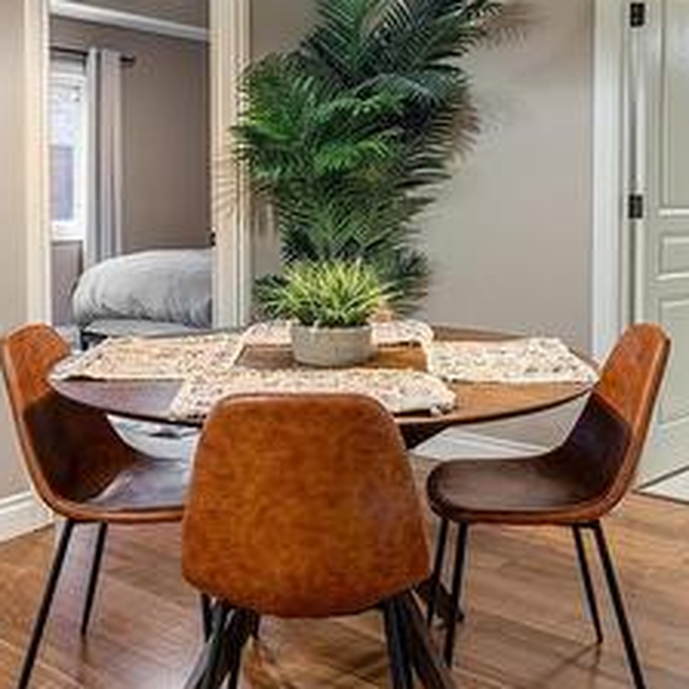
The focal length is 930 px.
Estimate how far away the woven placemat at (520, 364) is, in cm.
212.3
